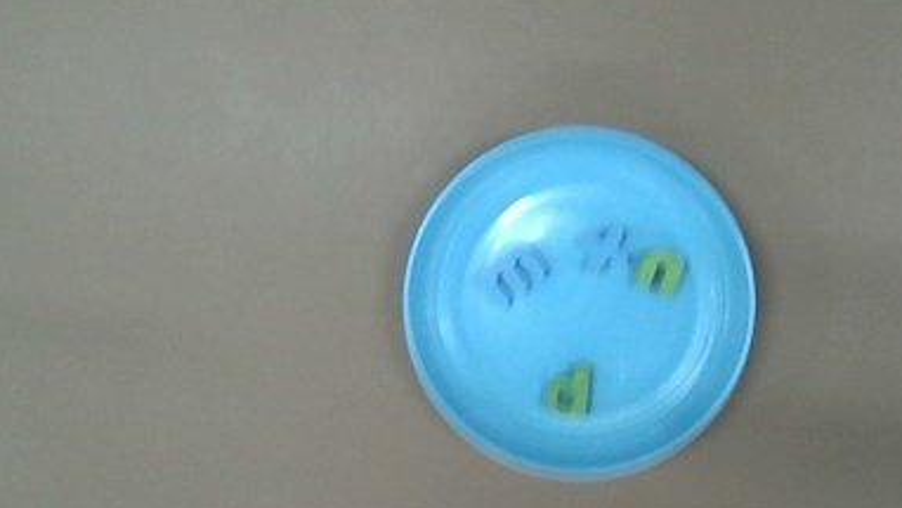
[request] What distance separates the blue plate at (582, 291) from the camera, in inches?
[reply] 21.2 in
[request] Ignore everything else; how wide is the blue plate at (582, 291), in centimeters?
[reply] 19.8 cm
